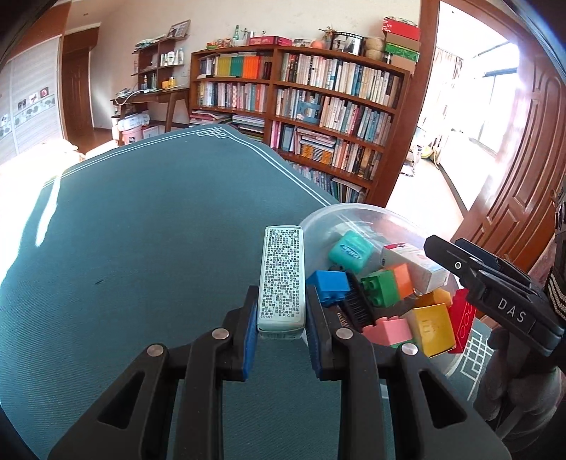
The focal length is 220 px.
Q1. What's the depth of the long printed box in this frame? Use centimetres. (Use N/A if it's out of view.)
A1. 11.0

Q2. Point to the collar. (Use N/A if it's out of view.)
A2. N/A

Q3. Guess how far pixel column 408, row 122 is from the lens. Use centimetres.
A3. 104.3

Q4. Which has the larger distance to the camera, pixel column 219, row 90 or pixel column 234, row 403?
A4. pixel column 219, row 90

